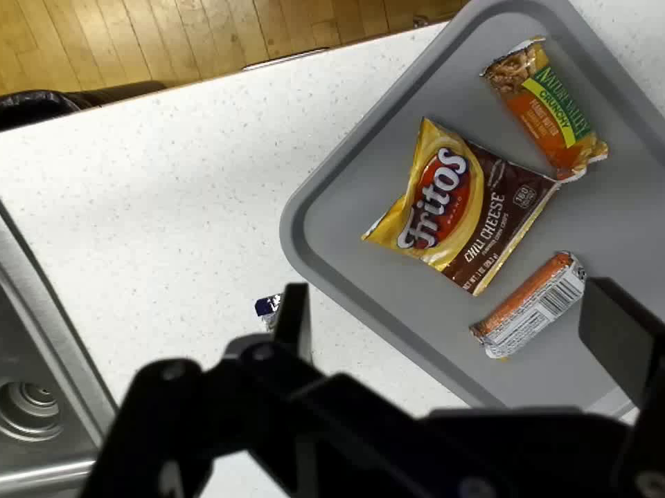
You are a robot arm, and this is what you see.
[request] Please report the distance between the lens and the tray at column 547, row 114. In m, please. Digits only.
[reply] 0.386
[request] Distance of the tray at column 547, row 114 relative to pixel column 514, row 207? In m, please. Digits only.
[reply] 0.079
[request] From pixel column 74, row 21, how far is pixel column 639, row 468? In m, please. Digits only.
[reply] 1.421
[request] Which is nearer to the camera, would you say: pixel column 74, row 21 or pixel column 514, row 207?
[reply] pixel column 514, row 207
[request] How do pixel column 629, row 371 and pixel column 206, row 263 compare, which is closer to the camera?
[reply] pixel column 629, row 371
[request] At what distance from the camera does pixel column 473, row 116 appear? In m, please. Digits only.
[reply] 0.413
[request] Tell me the distance from the viewpoint to pixel column 474, row 366. In m, please. Digits only.
[reply] 0.521
